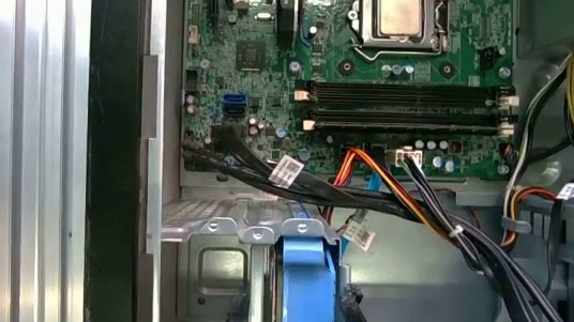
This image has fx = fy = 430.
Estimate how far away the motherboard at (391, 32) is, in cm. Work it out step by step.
Actual span ≈ 24.6 cm
Edge pixels: (186, 32), (514, 32)
Span in the image = 514 − 186 = 328 px
Distance = focal length × actual span ÷ span in the image = 430 × 24.6 ÷ 328 = 32.2 cm
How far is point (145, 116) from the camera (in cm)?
16.0
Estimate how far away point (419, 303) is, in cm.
33.1
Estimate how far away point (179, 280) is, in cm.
32.4
